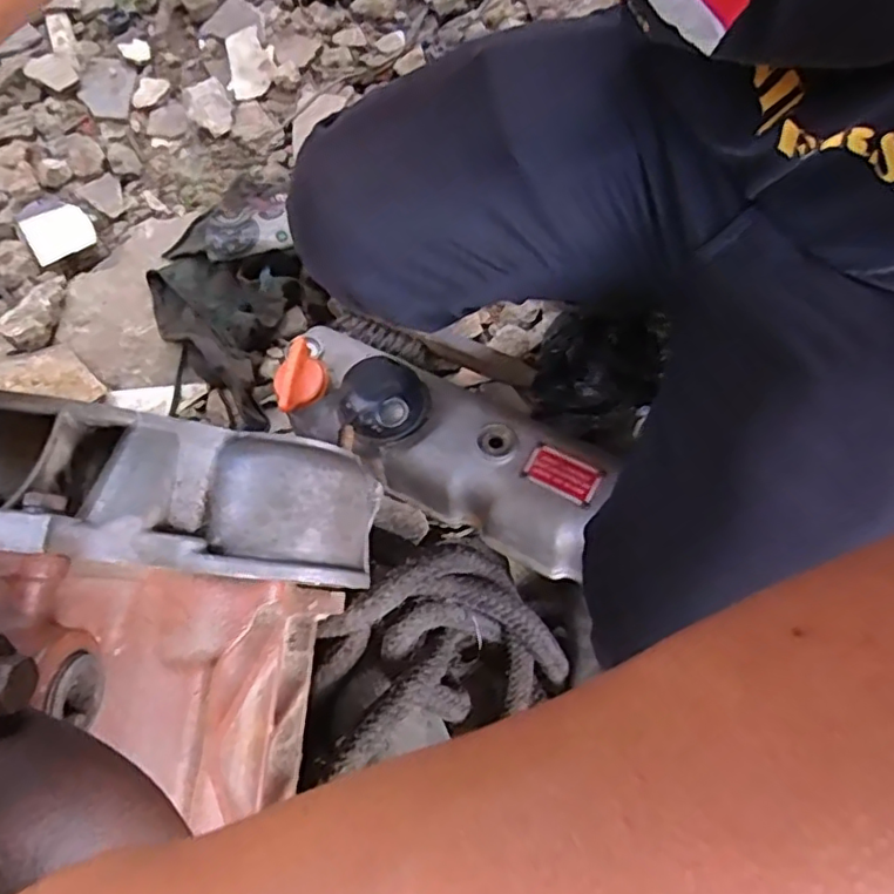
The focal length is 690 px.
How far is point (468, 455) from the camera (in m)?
0.61
